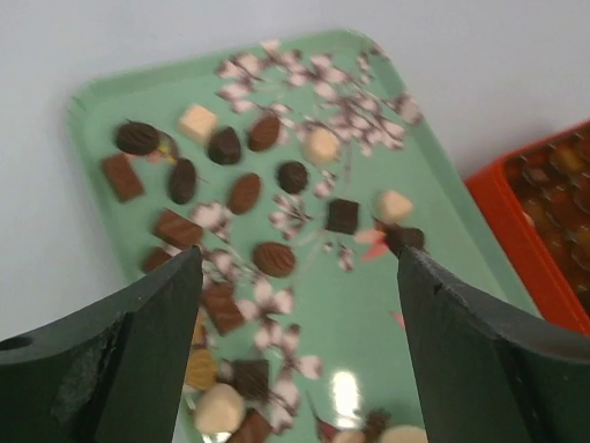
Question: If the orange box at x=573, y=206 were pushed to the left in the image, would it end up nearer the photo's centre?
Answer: yes

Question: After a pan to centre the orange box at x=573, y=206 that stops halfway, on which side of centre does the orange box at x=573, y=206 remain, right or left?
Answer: right

